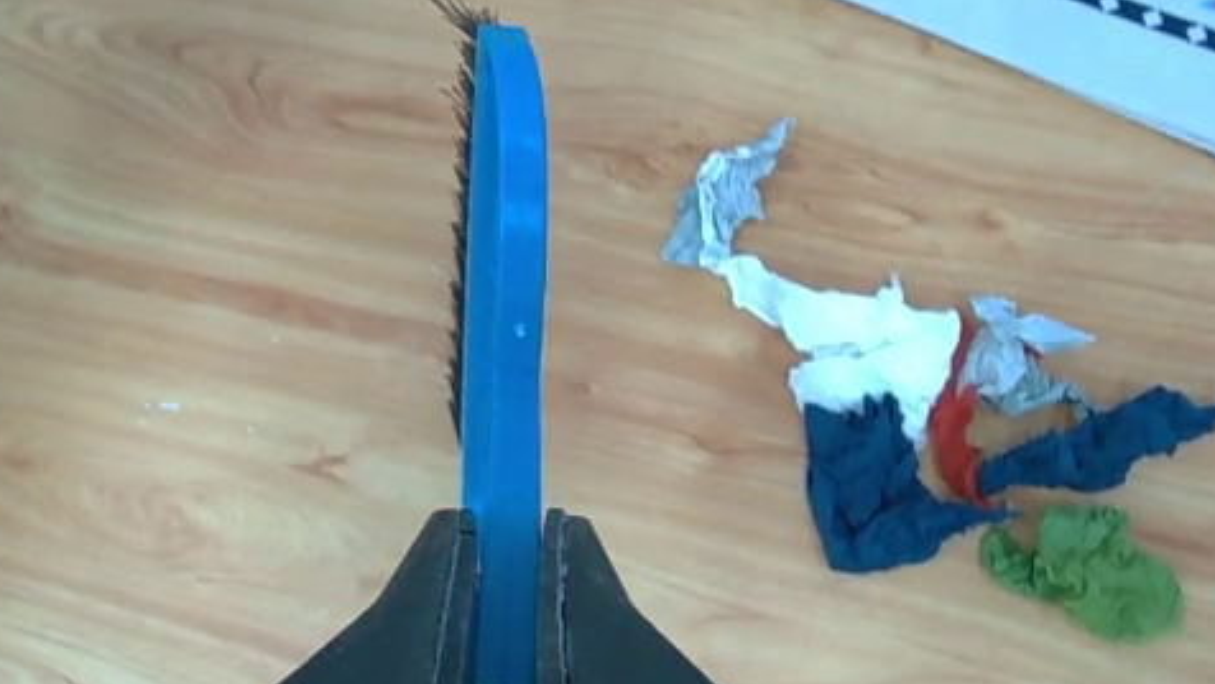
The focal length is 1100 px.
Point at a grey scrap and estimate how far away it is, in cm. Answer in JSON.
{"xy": [718, 200], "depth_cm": 44.9}
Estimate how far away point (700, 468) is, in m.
0.443
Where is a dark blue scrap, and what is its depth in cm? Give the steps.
Location: (884, 524)
Edges: (891, 395), (918, 561)
Apparent size = sqrt((918 - 891)**2 + (561 - 395)**2) = 168 px
Actual size ~ 6.4 cm
Depth = focal length * actual size / apparent size = 1100 * 6.4 / 168 = 41.9 cm
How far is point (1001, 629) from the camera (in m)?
0.418
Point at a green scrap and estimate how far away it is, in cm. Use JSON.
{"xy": [1088, 570], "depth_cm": 39.6}
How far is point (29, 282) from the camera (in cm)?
49.2
